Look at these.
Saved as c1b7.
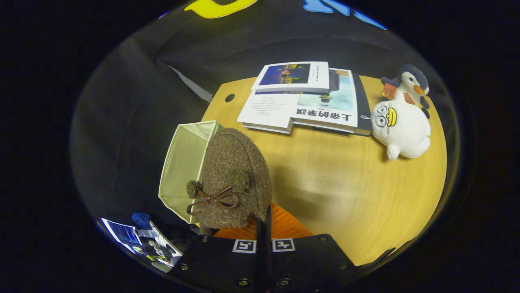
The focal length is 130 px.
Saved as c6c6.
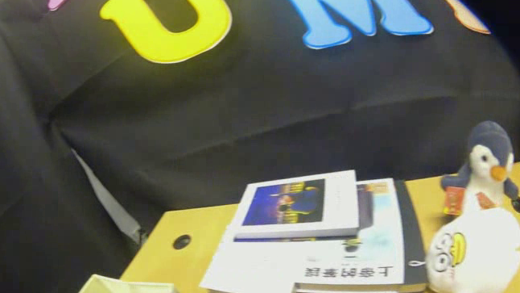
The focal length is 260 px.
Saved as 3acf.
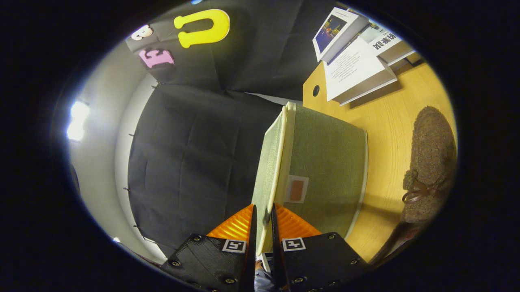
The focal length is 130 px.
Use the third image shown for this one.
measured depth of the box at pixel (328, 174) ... 0.169 meters
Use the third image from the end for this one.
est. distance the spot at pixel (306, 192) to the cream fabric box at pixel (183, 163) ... 0.400 meters
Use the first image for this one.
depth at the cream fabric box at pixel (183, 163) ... 0.393 meters
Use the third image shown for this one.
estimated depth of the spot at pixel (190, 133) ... 0.922 meters
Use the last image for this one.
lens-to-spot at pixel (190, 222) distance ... 0.822 meters
